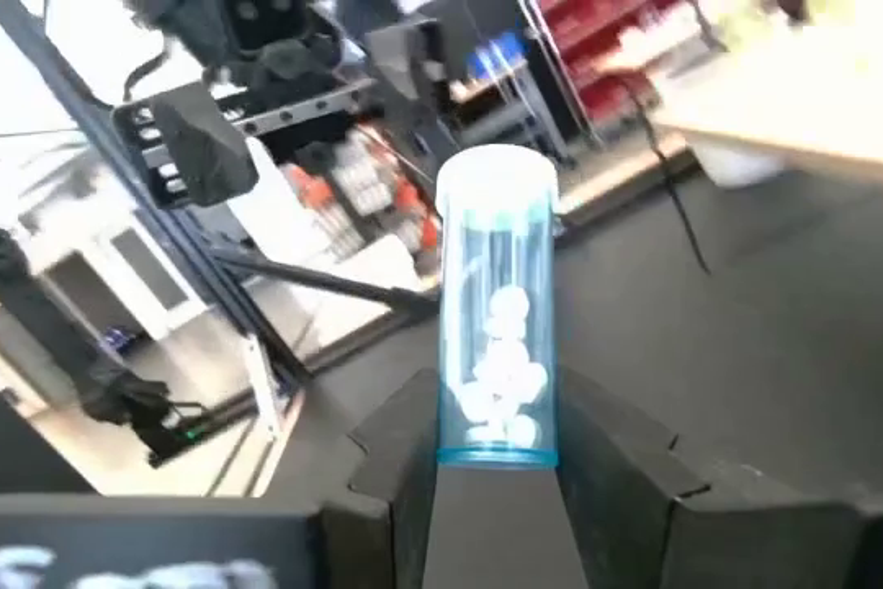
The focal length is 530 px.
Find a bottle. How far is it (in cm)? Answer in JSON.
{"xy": [496, 180], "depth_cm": 11.1}
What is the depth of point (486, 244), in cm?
10.8
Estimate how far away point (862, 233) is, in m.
0.40
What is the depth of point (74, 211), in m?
4.58
